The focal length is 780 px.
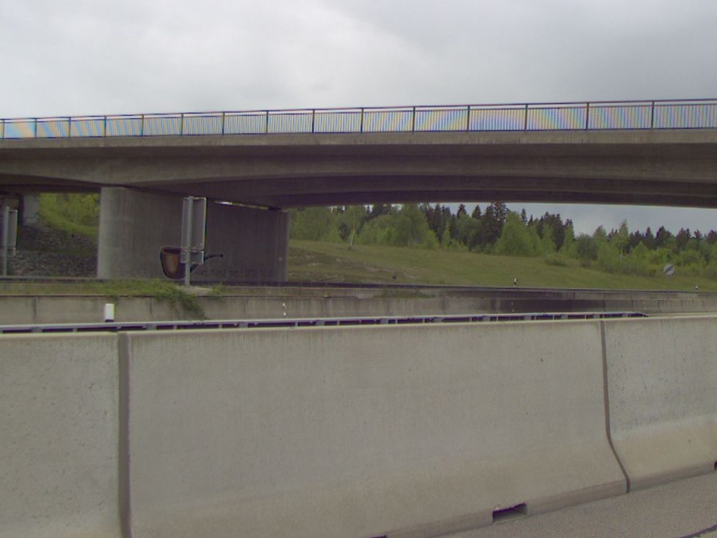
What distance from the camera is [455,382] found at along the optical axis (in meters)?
4.77

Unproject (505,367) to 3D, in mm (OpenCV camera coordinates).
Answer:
(957, 615, 5047)

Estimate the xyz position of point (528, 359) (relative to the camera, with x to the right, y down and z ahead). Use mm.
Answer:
(1134, 583, 5177)

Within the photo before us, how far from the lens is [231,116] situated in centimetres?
3865

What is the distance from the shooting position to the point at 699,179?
32003 mm

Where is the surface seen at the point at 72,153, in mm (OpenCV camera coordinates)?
(-16232, -6287, 44704)

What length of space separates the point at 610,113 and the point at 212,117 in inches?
752

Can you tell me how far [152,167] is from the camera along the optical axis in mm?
42819

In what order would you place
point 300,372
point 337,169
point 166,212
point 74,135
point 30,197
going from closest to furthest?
1. point 300,372
2. point 337,169
3. point 74,135
4. point 166,212
5. point 30,197

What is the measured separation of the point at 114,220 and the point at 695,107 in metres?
29.9

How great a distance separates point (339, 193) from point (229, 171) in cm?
1034

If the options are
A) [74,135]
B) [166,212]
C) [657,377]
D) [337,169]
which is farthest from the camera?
[166,212]

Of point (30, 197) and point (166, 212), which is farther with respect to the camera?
point (30, 197)

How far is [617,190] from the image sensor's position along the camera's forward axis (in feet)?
126

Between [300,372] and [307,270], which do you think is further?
[307,270]

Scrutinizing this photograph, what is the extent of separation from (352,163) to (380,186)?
16.7ft

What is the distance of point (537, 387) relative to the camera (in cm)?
519

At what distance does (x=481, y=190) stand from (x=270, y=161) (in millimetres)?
12827

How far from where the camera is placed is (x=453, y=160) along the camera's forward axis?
3587 centimetres

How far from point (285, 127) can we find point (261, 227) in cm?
1390

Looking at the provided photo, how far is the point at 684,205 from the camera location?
4184 centimetres

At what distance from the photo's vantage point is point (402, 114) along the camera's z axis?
35050mm

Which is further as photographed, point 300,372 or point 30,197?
point 30,197
